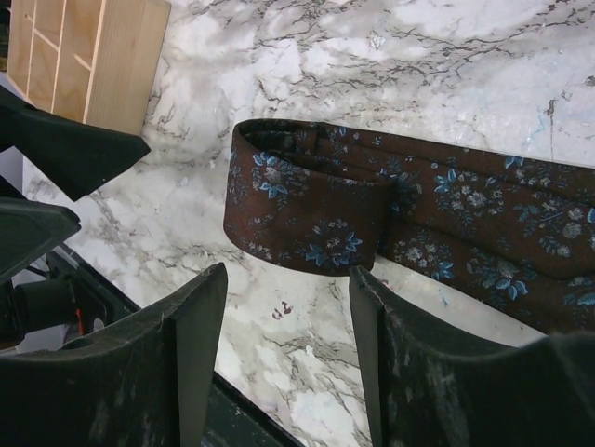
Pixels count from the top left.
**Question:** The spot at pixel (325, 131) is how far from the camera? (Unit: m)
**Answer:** 0.22 m

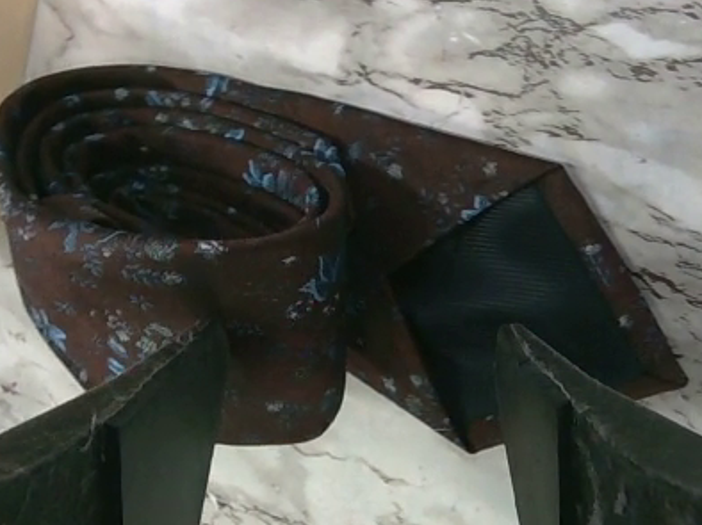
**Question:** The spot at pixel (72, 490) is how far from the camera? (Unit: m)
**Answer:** 0.08 m

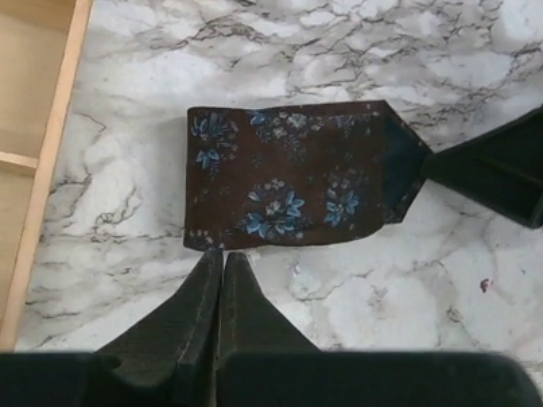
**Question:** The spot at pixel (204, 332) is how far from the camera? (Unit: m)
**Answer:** 0.09 m

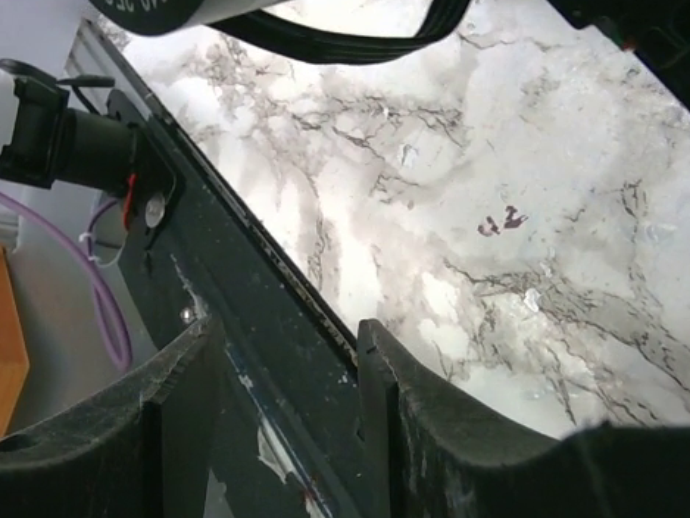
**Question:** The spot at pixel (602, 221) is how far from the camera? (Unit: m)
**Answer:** 0.21 m

